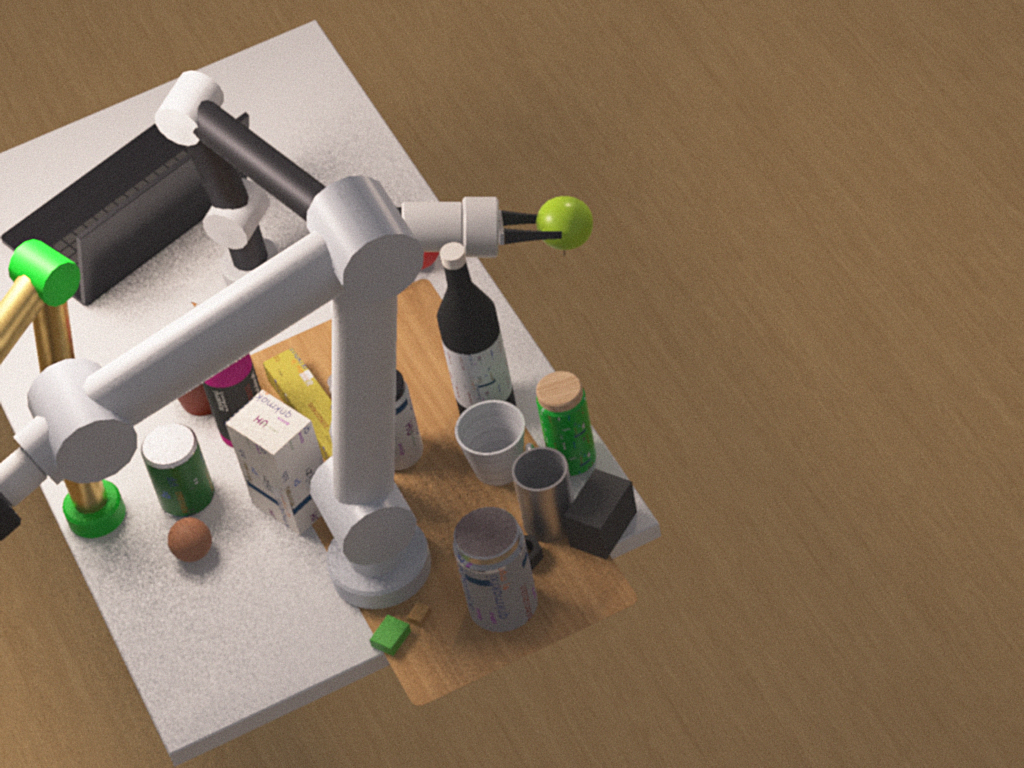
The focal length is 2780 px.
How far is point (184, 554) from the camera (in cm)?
352.0
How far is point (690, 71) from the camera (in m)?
5.097
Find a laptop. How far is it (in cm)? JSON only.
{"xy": [129, 221], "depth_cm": 377.8}
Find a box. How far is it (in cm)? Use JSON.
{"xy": [600, 514], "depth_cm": 343.1}
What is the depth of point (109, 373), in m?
3.146
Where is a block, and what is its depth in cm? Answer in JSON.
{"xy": [390, 635], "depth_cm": 341.5}
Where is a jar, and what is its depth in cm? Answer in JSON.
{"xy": [495, 569], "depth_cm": 331.3}
